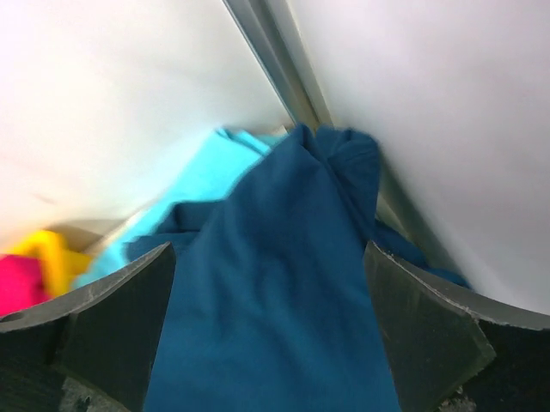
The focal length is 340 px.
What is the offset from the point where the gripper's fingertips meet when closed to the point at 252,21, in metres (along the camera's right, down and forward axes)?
(-0.011, -0.134, 0.054)

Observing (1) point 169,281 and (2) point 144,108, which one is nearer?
(1) point 169,281

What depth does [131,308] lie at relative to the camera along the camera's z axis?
0.343 ft

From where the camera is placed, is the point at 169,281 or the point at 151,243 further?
the point at 151,243

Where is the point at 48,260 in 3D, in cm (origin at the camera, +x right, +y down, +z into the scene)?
(-18.7, 4.5, 27.6)

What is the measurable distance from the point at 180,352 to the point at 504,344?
0.21 meters

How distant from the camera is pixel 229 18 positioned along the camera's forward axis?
0.697 ft

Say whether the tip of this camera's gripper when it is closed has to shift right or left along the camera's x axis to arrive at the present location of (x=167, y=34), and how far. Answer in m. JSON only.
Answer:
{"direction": "left", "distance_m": 0.063}

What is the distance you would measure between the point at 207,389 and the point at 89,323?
0.16 m

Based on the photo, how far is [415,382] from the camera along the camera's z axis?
9.9 centimetres

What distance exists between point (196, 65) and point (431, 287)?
20.7 centimetres

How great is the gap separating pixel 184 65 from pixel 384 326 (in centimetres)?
20.2

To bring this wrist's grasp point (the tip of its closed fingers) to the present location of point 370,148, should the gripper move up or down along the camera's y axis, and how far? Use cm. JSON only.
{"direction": "up", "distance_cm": 5.7}

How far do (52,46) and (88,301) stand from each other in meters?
0.17

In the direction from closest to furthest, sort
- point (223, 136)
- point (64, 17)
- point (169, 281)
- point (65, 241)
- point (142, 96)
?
point (169, 281) → point (64, 17) → point (142, 96) → point (223, 136) → point (65, 241)

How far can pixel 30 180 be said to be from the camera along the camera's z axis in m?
0.25

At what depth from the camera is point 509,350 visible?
0.06 m

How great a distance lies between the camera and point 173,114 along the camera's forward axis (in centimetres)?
25.8

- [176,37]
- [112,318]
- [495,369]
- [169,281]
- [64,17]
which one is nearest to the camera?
[495,369]

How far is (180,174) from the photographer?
0.31m

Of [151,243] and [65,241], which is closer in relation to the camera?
[151,243]

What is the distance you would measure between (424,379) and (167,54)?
8.67 inches

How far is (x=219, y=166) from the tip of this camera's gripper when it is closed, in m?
0.16

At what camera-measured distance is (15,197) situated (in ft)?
0.84

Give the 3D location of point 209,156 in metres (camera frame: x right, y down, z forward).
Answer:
(-0.057, -0.045, 0.298)

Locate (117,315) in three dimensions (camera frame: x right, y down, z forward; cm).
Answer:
(-4.4, 3.1, 9.5)

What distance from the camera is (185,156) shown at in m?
0.30
